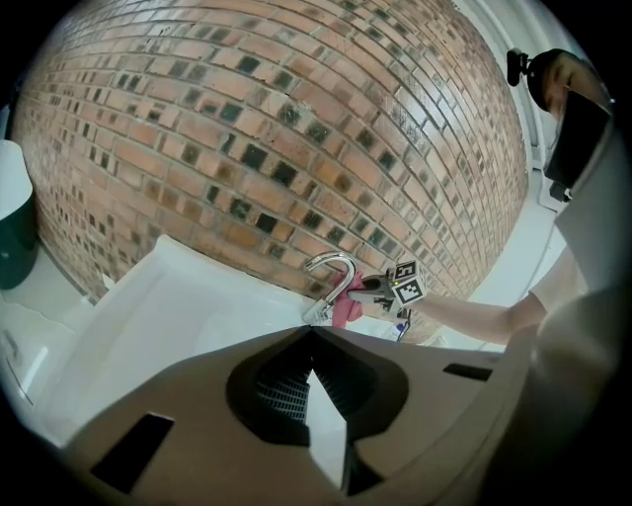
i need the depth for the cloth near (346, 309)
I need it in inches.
16.3
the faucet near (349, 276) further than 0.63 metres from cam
No.
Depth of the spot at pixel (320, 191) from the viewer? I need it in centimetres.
34.6
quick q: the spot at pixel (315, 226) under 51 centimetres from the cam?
Yes.
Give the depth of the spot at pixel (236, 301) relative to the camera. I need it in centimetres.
36.6
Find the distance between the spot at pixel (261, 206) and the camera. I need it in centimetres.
33.9
